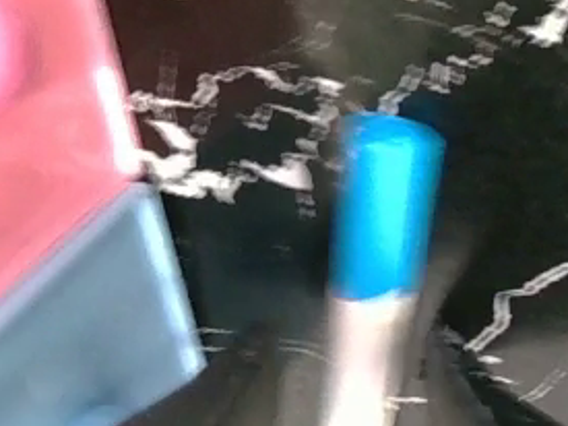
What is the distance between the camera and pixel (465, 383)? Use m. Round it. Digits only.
0.11
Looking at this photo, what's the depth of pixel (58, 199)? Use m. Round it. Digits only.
0.14
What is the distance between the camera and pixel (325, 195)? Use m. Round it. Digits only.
0.14
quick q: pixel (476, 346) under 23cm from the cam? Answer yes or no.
yes
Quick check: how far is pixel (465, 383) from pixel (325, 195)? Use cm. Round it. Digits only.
5
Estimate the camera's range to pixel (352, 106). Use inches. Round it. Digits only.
5
